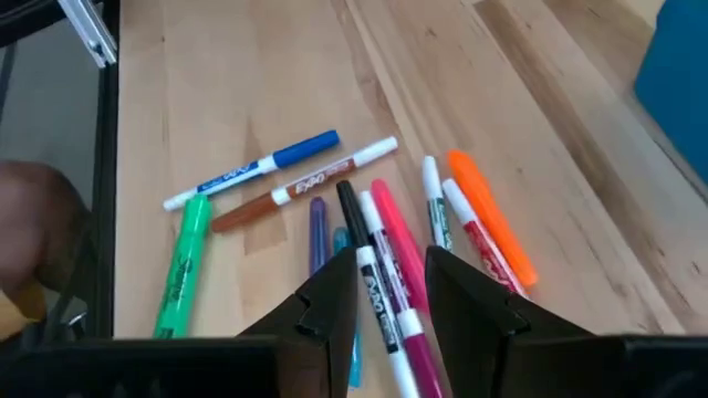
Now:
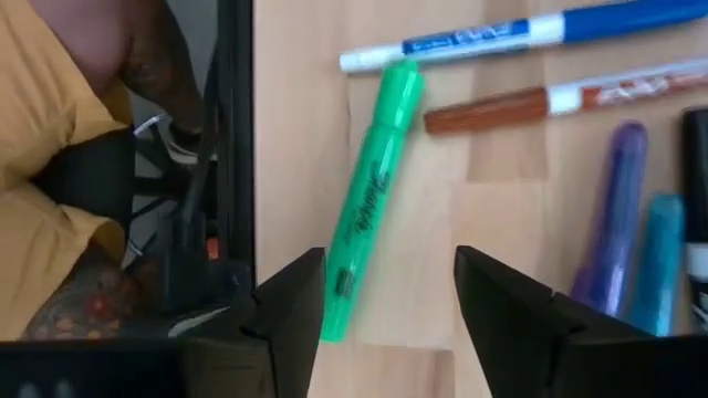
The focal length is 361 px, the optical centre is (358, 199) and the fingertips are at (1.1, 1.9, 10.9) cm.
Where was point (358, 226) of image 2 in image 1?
[173, 297]
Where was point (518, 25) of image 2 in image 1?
[253, 164]
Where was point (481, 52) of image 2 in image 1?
[238, 181]
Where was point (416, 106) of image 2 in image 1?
[207, 218]
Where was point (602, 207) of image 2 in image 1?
[313, 245]
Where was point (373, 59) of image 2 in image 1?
[182, 199]
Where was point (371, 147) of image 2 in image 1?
[178, 248]
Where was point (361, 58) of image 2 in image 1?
[176, 200]
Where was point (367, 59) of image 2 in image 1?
[179, 200]
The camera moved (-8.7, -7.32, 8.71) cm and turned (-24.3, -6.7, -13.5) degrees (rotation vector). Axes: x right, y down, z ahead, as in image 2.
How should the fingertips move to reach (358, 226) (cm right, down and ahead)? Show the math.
Match in image 1: (173, 297)
Lens distortion: small
With the camera's turn undone = (173, 297) rotated by (24.3, 6.7, 13.5) degrees = (225, 102)
Disparity in x = 225 - 358 = -133 px
Pixels from centre = 225 - 358 = -133 px
Depth = (focal length × move right - pixels from centre × move ahead) / disparity = (361 × (-8.7) - (-133) × 8.71) / (-133) = (-3140.7 - (-1158.43)) / (-133) = -1982.27 / (-133) = 14.9 cm
Right of the camera = (x - centre x) × depth / focal length = (358 - 358) × 14.9 / 361 = 0.0 cm
Down from the camera = (y - centre y) × depth / focal length = (226 - 199) × 14.9 / 361 = 1.1 cm
Offset = (right, down, depth) - fingertips = (0.0, 1.1, 14.9) - (1.1, 1.9, 10.9) = (-1.1, -0.8, 4.0) cm
Would the fingertips close on that exact spot? no
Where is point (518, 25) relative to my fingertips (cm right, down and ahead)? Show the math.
Match in image 1: (253, 164)
Lens distortion: small
With the camera's turn undone = (253, 164) rotated by (24.3, 6.7, 13.5) degrees = (317, -27)
Disparity in x = 317 - 518 = -201 px
Pixels from centre = 317 - 358 = -41 px
Depth = (focal length × move right - pixels from centre × move ahead) / disparity = (361 × (-8.7) - (-41) × 8.71) / (-201) = (-3140.7 - (-357.11)) / (-201) = -2783.59 / (-201) = 13.8 cm
Right of the camera = (x - centre x) × depth / focal length = (518 - 358) × 13.8 / 361 = 6.1 cm
Down from the camera = (y - centre y) × depth / focal length = (25 - 199) × 13.8 / 361 = -6.7 cm
Offset = (right, down, depth) - fingertips = (6.1, -6.7, 13.8) - (1.1, 1.9, 10.9) = (5.0, -8.6, 2.9) cm
Would the fingertips close on that exact spot? no
